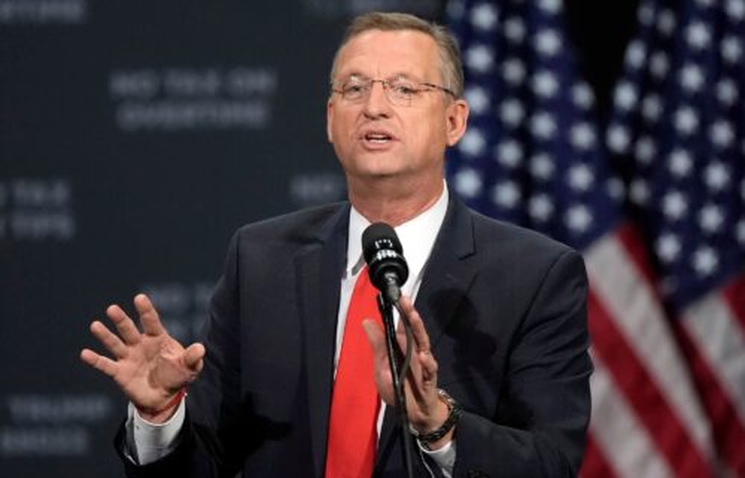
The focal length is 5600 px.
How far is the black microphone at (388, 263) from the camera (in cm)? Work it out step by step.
Edge pixels: (372, 223), (397, 302)
True size across the view ≈ 9.1 cm
Apparent size = √((397 − 372)² + (302 − 223)²) = 83 px
Distance = focal length × true size / apparent size = 5600 × 9.1 / 83 = 614.0 cm
